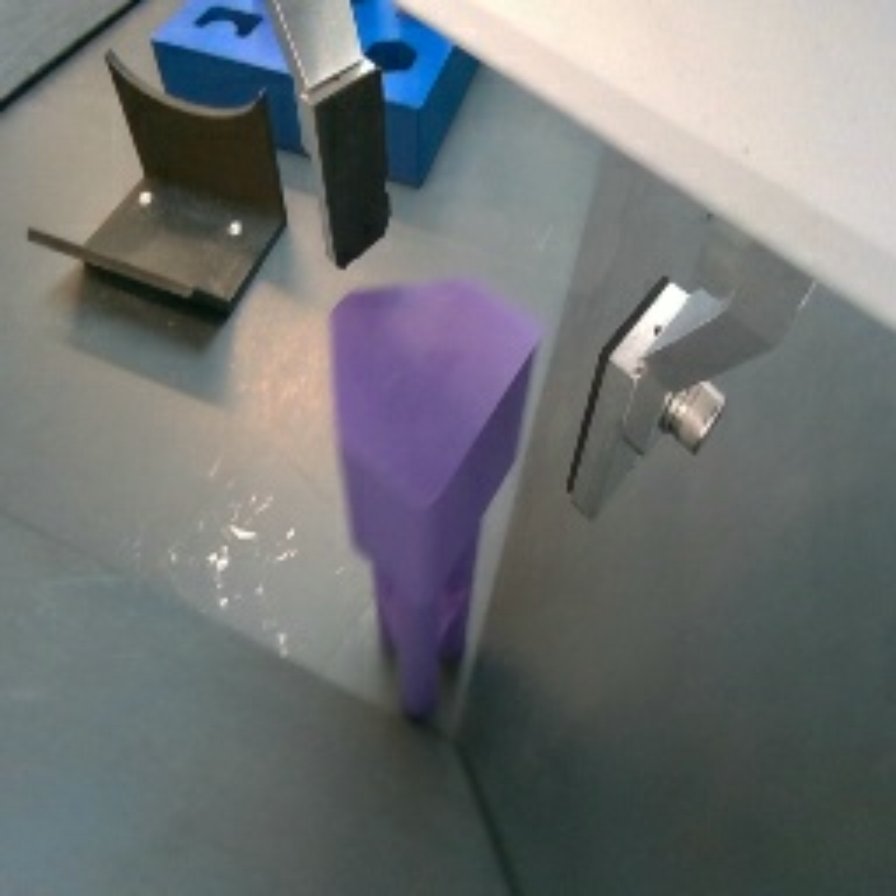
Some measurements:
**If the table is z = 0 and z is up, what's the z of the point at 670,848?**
8.6cm

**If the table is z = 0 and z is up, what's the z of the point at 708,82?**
21.7cm

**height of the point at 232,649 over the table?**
1.7cm

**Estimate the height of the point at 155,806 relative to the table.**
7.1cm

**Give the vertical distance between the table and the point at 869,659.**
12.2cm

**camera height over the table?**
25.1cm

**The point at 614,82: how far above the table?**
21.3cm

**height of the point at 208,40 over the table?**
5.0cm

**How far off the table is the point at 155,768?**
6.3cm

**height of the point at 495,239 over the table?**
0.0cm

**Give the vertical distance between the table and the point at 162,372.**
0.0cm

